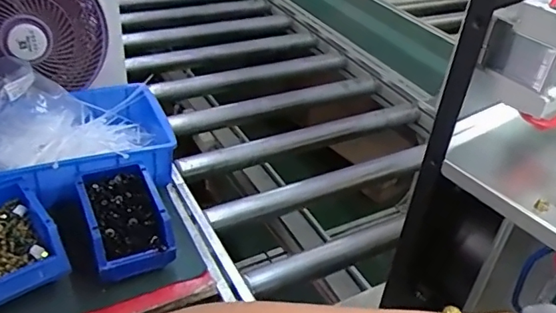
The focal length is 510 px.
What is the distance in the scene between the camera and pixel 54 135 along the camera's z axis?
2.519 feet

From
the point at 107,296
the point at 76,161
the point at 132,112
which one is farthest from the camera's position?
the point at 132,112

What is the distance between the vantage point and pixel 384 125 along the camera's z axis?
115.1cm

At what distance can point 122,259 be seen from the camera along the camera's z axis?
647 mm

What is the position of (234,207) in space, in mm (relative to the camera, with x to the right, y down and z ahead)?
(-74, 86, 862)

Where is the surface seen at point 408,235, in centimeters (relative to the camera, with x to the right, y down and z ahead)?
(12.3, 7.4, 47.9)

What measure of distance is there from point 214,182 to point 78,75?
548 mm

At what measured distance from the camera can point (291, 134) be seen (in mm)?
1052

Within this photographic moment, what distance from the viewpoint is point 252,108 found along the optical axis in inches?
45.38

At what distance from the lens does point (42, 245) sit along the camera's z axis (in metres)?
0.645

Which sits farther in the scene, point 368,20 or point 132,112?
point 368,20

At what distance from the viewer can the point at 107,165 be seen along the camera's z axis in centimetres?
73.9

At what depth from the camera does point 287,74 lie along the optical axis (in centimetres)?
141.1

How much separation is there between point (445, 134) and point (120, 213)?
0.459 m

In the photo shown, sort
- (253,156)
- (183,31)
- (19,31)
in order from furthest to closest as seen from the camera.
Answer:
1. (183,31)
2. (253,156)
3. (19,31)

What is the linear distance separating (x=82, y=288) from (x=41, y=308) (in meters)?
0.050

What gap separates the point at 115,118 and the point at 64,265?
1.018ft

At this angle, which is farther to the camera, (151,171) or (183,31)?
(183,31)

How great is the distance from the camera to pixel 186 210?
82.6 centimetres

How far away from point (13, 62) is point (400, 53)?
3.540 feet

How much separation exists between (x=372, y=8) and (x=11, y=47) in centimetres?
125.4

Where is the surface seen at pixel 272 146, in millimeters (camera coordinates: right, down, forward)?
(-11, -21, 1028)

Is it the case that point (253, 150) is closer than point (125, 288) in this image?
No
